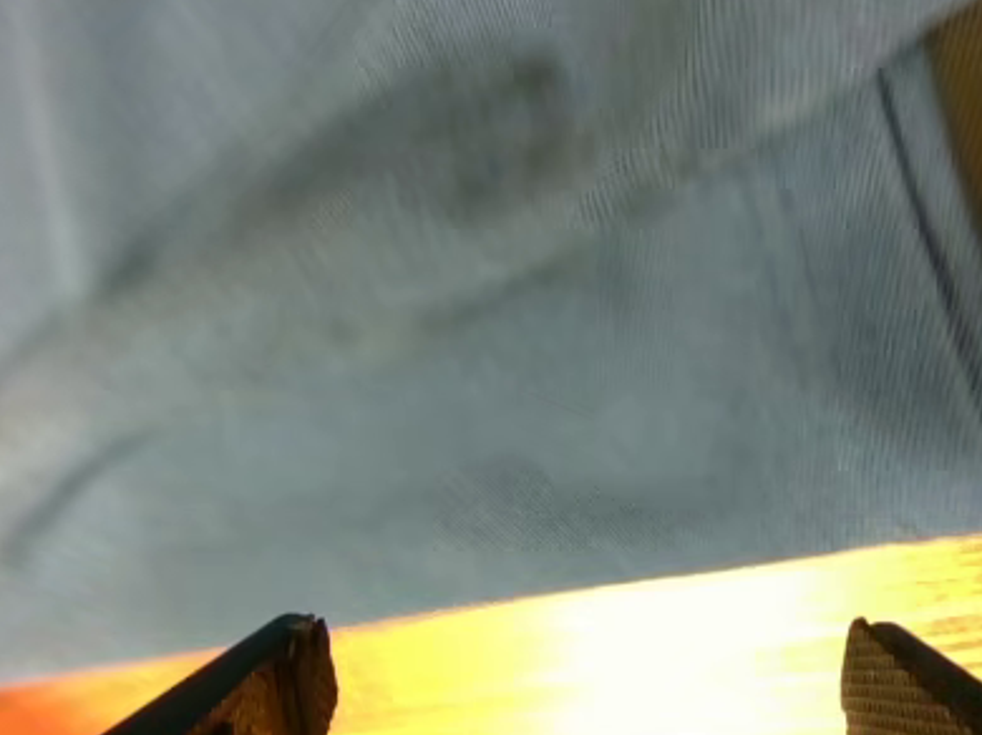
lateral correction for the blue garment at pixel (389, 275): Left.
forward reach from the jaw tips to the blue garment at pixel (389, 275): 0.095 meters.
